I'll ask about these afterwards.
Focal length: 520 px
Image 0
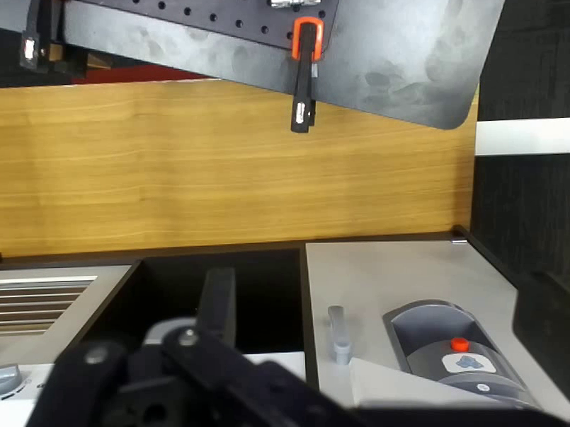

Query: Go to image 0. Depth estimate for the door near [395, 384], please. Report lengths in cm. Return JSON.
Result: {"result_cm": 37.3}
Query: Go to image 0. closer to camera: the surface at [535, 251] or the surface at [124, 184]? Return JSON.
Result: {"result": "surface at [124, 184]"}
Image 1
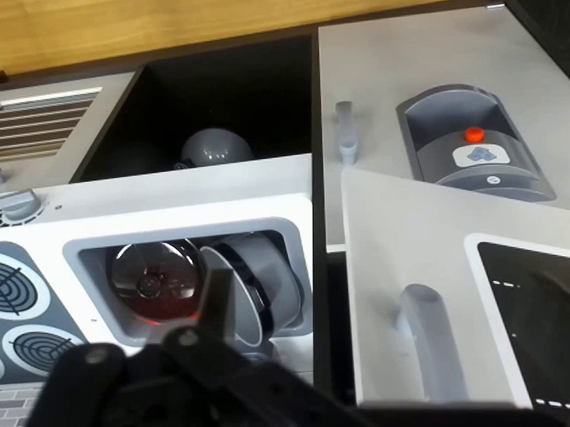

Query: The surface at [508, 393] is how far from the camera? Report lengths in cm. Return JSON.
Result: {"result_cm": 24.8}
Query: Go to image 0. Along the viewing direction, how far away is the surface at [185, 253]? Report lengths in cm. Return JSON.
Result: {"result_cm": 95.2}
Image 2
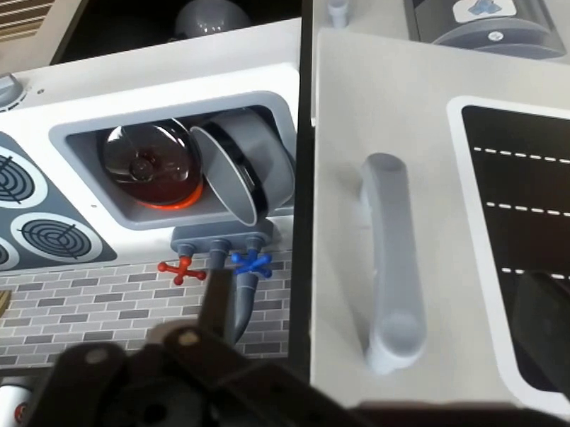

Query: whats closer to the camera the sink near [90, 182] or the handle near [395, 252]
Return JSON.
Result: {"result": "handle"}
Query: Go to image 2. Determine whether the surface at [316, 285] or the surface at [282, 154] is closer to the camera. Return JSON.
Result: {"result": "surface at [316, 285]"}
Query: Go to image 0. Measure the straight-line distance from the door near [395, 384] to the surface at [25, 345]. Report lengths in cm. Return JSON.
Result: {"result_cm": 50.5}
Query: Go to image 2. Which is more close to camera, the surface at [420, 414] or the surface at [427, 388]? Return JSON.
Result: {"result": "surface at [420, 414]"}
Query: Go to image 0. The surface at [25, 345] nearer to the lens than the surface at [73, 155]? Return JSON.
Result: {"result": true}
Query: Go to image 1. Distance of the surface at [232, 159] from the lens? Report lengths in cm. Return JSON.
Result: {"result_cm": 94.4}
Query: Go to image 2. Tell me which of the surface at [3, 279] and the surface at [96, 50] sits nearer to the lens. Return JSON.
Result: {"result": "surface at [96, 50]"}
